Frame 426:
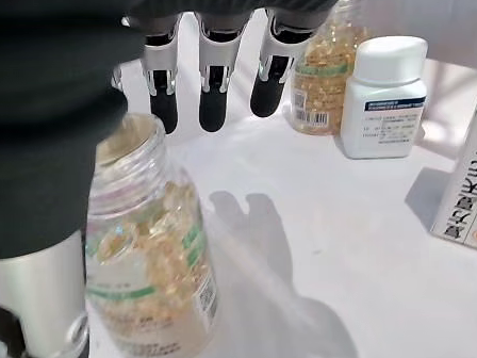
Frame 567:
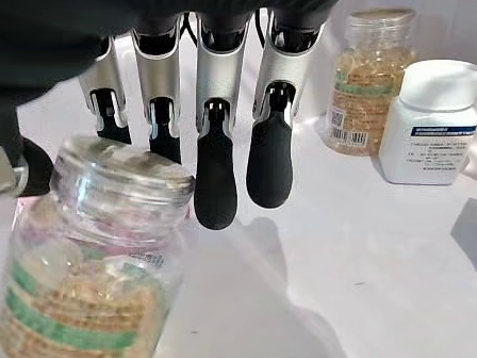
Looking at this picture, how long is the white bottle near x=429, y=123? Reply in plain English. It's about 7.4 cm long.
